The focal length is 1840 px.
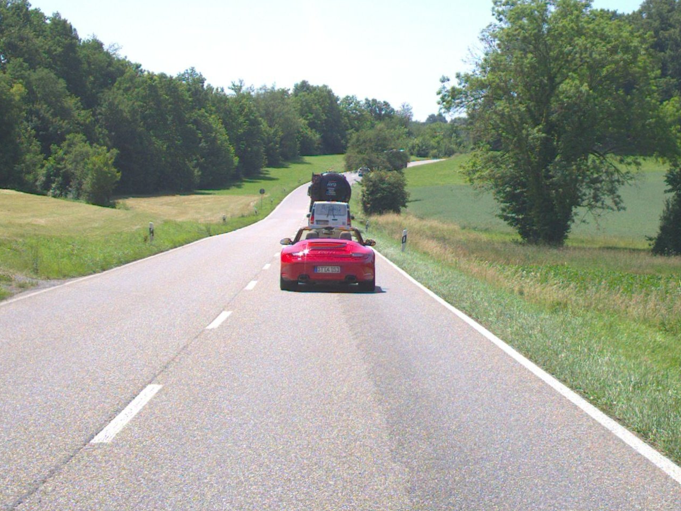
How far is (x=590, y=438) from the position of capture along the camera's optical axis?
12.7 metres

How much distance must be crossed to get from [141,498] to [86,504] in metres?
0.32

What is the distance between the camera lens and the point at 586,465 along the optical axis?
11.3 metres

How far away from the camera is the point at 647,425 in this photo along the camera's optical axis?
13.2 m

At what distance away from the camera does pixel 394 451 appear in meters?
11.8

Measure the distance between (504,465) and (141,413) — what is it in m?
3.84

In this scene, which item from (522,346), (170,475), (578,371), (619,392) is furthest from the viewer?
(522,346)

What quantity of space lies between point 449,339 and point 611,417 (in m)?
8.38

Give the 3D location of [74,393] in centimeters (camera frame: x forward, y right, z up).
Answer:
(1545, -223, -115)

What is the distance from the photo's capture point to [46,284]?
34.7 m

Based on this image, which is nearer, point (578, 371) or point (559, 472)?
point (559, 472)

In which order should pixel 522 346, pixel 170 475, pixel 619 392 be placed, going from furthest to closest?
pixel 522 346, pixel 619 392, pixel 170 475

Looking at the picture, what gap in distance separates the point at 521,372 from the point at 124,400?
455 centimetres

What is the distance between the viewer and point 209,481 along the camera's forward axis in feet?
34.6

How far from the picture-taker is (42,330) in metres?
23.0

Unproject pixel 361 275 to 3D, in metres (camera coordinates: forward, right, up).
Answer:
(34.25, 0.39, -0.38)

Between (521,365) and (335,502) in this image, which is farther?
(521,365)

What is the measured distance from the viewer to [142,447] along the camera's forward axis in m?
12.0

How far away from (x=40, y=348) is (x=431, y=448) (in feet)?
28.8

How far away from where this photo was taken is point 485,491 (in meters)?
10.1

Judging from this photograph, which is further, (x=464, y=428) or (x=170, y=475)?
(x=464, y=428)

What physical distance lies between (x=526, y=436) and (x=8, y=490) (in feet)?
13.6

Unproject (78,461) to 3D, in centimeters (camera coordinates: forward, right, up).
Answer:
(1138, -161, -126)
